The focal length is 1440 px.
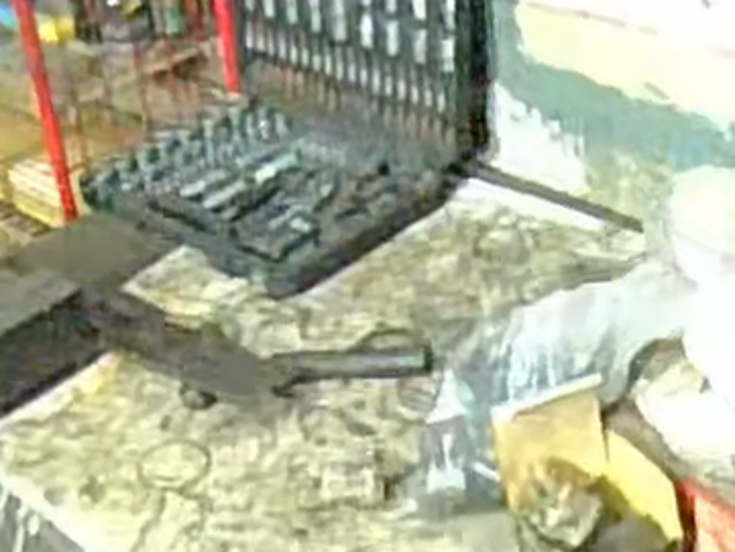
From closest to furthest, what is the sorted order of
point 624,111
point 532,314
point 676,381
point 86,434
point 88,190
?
1. point 676,381
2. point 532,314
3. point 86,434
4. point 624,111
5. point 88,190

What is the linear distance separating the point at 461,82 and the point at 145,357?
0.49 meters

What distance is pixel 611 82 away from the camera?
1.55m

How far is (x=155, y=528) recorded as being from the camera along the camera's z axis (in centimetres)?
128.7

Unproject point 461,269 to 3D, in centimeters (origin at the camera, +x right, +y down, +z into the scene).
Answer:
(10.2, -0.7, 157.1)

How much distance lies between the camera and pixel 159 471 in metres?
1.35

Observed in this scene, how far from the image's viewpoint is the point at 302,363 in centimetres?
144.1

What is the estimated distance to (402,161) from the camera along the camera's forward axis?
1.75m

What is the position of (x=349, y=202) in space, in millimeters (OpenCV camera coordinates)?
(-21, -85, 1659)

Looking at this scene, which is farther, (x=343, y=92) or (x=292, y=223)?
(x=343, y=92)

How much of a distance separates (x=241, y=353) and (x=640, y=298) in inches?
19.51

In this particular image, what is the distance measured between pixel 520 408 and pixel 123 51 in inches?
37.48

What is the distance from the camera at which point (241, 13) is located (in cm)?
188.5

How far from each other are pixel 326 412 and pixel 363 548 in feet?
0.62

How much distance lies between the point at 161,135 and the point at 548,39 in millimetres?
541

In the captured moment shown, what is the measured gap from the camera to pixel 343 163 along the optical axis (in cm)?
171.8

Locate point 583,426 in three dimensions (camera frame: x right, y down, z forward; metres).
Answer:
(0.170, 0.118, 1.139)

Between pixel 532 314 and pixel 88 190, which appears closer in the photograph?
pixel 532 314

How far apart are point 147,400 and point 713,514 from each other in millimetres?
583

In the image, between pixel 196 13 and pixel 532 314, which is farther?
pixel 196 13

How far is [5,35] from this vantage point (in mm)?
2010

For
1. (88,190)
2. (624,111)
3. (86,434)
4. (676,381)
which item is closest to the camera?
(676,381)

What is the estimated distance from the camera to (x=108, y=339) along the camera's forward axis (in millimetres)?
1514
